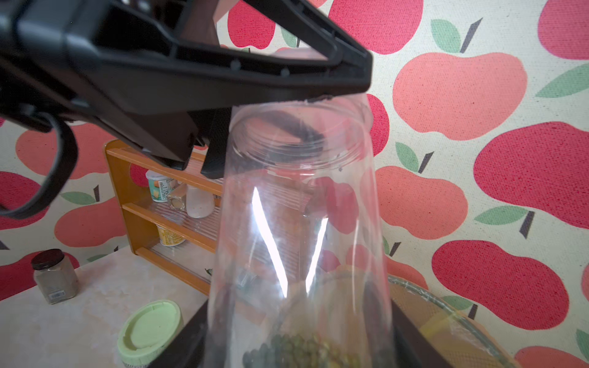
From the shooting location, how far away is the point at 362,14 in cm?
42.1

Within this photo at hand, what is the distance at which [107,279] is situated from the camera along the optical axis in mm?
513

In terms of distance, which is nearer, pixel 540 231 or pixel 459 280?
pixel 540 231

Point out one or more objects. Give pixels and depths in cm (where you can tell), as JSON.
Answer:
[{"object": "pale green lid", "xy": [150, 332], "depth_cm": 30.5}, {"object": "wooden rack", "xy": [128, 211], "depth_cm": 52.1}, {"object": "tall slim clear jar", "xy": [300, 223]}, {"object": "brown-capped jar", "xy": [55, 276], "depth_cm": 43.4}]

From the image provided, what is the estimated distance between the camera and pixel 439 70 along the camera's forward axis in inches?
14.59

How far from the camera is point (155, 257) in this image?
56.5 centimetres

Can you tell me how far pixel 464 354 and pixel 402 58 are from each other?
0.43 metres

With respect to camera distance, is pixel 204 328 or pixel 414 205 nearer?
pixel 204 328

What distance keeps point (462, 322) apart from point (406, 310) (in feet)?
0.18

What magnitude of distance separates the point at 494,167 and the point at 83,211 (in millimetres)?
944

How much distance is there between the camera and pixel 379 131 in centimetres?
45.0

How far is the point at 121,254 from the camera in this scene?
0.58m

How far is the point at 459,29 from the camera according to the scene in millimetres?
343

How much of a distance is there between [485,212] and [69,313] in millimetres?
859

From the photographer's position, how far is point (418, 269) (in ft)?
1.54

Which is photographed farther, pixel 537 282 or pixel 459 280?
pixel 459 280

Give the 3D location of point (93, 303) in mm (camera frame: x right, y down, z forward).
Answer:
(-454, 262, 460)

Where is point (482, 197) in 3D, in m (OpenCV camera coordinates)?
(0.340, 0.034, 0.376)
